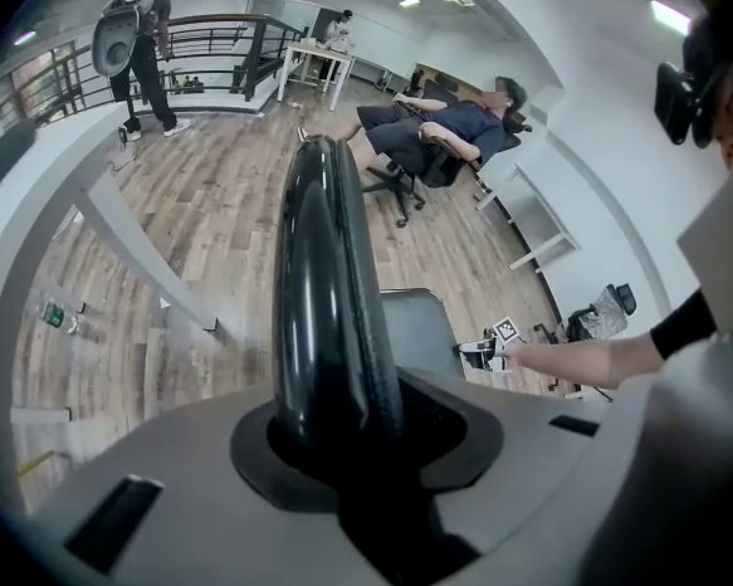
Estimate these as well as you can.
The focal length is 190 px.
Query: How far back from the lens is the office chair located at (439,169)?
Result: About 37.4 inches
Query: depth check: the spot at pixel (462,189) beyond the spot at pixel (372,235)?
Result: Yes
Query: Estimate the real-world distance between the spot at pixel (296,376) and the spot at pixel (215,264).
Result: About 36.6 inches
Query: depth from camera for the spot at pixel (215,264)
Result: About 27.9 inches
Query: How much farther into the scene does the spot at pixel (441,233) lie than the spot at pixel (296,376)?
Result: About 57.9 inches
